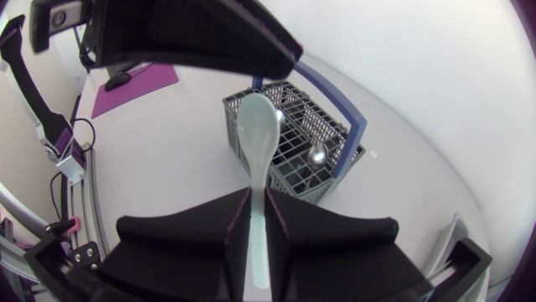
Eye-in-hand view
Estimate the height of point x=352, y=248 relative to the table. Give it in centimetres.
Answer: About 27.6 cm.
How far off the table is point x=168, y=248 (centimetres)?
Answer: About 27.4 cm.
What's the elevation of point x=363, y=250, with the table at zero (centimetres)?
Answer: About 27.6 cm.
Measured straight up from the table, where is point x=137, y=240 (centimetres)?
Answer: About 27.4 cm.
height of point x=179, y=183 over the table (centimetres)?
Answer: About 0.0 cm.
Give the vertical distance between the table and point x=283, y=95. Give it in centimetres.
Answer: About 11.1 cm.
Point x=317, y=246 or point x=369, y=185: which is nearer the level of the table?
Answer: Point x=369, y=185.
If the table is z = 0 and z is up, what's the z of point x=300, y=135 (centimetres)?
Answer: About 12.1 cm.
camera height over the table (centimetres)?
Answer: About 32.3 cm.
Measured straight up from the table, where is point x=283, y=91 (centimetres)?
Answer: About 11.4 cm.
